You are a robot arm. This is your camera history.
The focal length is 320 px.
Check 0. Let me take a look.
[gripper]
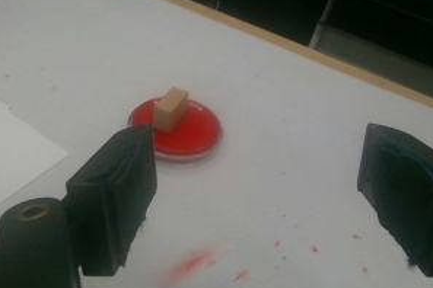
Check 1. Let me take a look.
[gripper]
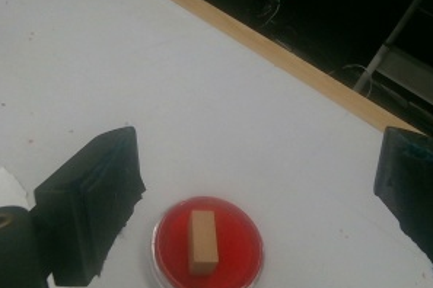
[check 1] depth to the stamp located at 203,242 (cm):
19
